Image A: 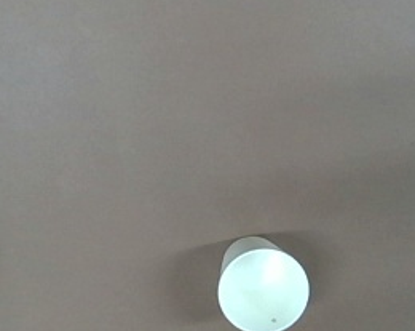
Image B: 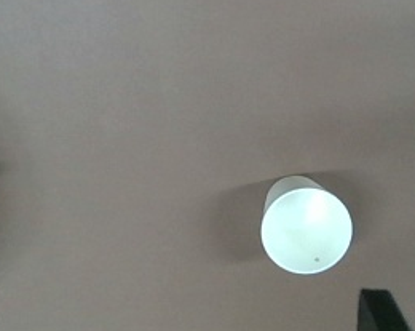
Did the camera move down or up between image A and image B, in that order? Down.
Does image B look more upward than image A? No.
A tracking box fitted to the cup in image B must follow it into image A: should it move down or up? Down.
